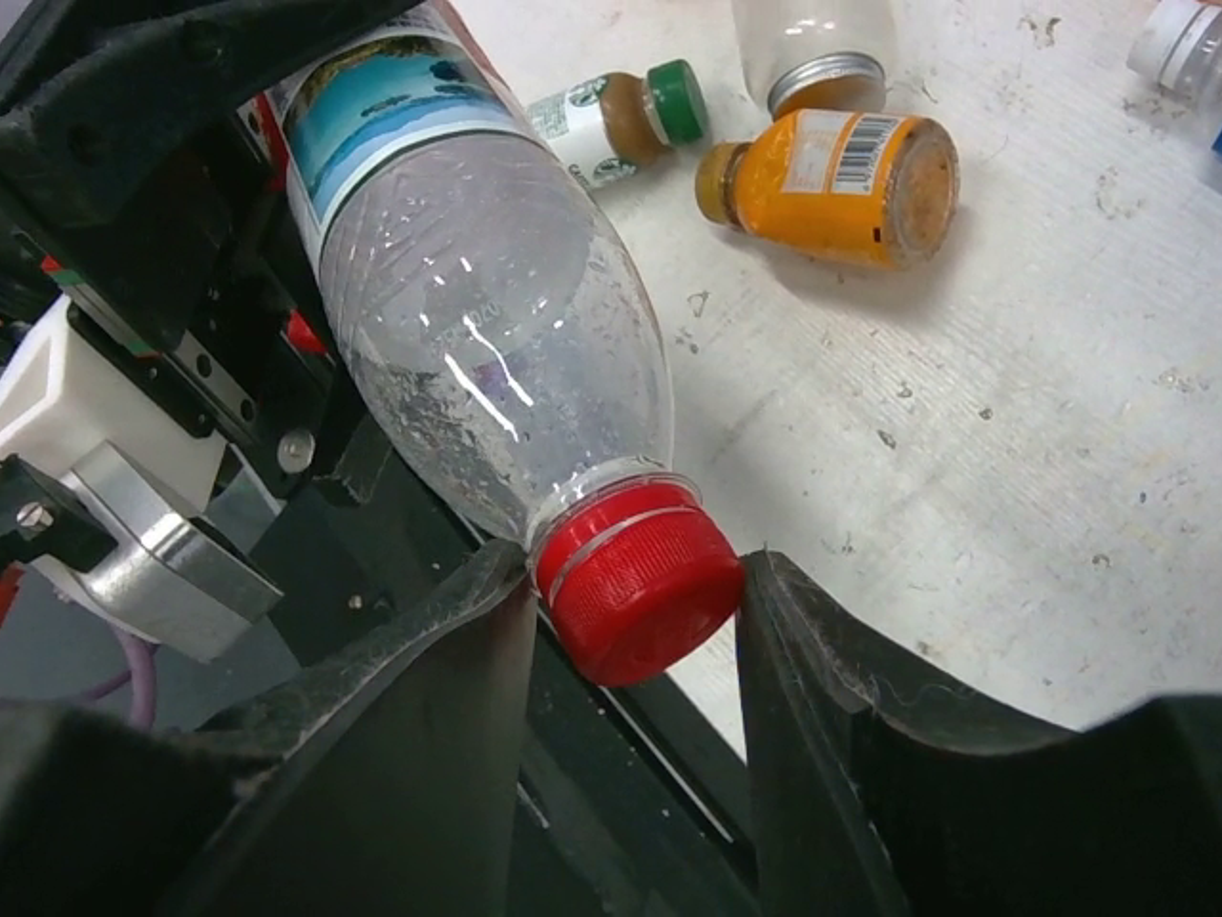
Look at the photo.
Operator: i need the depth for the green cap
Answer in centimetres.
Robot: 41.2cm
Operator: What is the real-world size of the orange bottle @ x=839, y=186 at its longest, in centimetres?
Robot: 12.1cm
Operator: Could a parallel gripper set to 4cm close around the orange bottle @ x=839, y=186? True or false?
Robot: false
